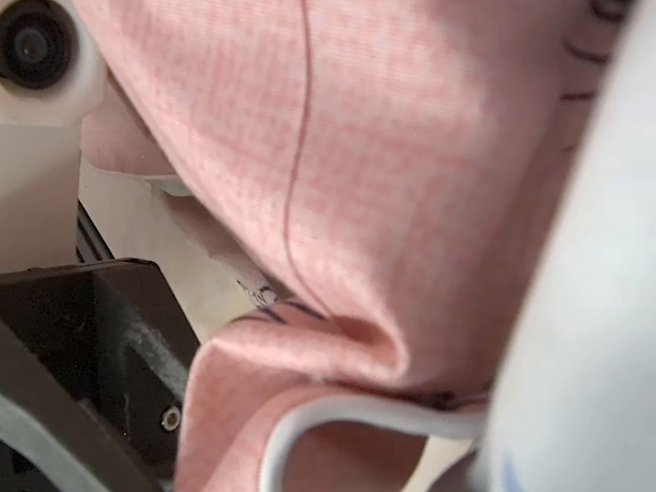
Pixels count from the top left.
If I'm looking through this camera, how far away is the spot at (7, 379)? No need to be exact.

106 mm

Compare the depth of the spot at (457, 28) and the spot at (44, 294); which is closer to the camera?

The spot at (457, 28)

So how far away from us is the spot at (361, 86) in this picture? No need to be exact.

71 mm

